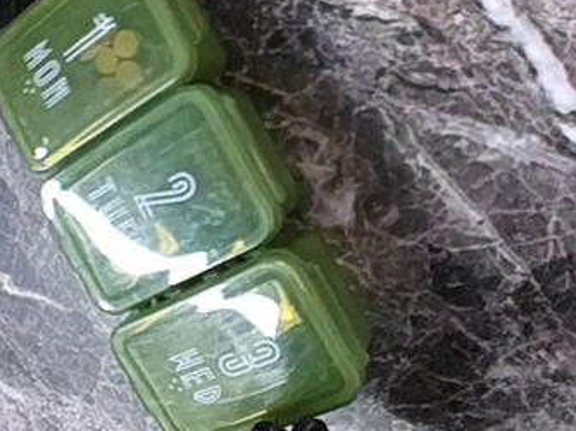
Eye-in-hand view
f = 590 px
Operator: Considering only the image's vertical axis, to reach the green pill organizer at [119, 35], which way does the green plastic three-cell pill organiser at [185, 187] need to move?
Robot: up
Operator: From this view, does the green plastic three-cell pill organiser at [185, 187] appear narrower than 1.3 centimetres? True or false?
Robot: false
